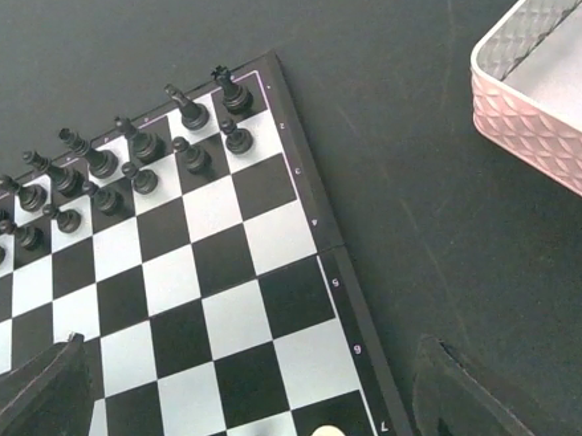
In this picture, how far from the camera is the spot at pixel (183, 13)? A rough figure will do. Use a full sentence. From where the picture was taken, the spot at pixel (183, 13) is about 38 centimeters away.
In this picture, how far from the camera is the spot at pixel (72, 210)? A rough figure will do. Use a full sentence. From where the picture was taken, the spot at pixel (72, 210) is about 31 centimeters away.
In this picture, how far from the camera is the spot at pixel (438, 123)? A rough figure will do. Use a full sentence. From where the picture was taken, the spot at pixel (438, 123) is about 28 centimeters away.
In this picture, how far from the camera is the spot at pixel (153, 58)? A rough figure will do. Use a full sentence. From where the picture was taken, the spot at pixel (153, 58) is about 38 centimeters away.
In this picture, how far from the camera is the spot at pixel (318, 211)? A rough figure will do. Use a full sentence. From where the picture was taken, the spot at pixel (318, 211) is about 26 centimeters away.
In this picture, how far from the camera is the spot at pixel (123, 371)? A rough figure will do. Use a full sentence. From where the picture was taken, the spot at pixel (123, 371) is about 26 centimeters away.
